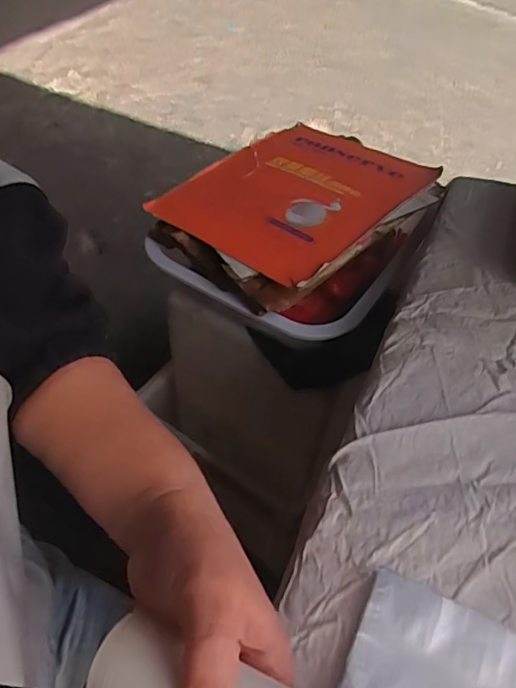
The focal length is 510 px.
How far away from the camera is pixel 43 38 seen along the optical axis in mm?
2016

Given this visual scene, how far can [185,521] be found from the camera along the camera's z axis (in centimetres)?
23.1

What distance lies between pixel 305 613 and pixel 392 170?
56.4cm

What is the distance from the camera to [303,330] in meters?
0.554

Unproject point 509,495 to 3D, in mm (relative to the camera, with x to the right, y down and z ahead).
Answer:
(174, 105, 357)

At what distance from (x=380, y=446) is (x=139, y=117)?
1722 millimetres

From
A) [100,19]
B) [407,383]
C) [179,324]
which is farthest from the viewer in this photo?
[100,19]

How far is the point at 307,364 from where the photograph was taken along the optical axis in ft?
1.994

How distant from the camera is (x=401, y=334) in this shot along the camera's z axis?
1.539ft

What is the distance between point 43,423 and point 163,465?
8.5 cm

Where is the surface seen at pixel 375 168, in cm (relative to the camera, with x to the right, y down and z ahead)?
(15.7, -23.4, 68.8)

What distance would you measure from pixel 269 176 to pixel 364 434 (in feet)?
1.272

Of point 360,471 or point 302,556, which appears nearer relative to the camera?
point 302,556

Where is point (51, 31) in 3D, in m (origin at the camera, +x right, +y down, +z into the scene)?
(-0.817, -1.236, 2.035)

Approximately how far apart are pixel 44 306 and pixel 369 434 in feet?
0.817

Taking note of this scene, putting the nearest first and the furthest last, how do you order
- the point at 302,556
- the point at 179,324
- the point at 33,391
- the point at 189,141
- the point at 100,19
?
the point at 33,391 < the point at 302,556 < the point at 179,324 < the point at 189,141 < the point at 100,19

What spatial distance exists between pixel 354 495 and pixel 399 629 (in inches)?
3.49

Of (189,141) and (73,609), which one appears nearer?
(73,609)

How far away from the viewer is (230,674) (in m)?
0.176

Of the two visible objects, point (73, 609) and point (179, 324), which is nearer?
point (73, 609)

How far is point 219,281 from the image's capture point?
0.572m

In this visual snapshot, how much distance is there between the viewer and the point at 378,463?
37.8 centimetres

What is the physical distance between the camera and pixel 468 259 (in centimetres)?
53.4
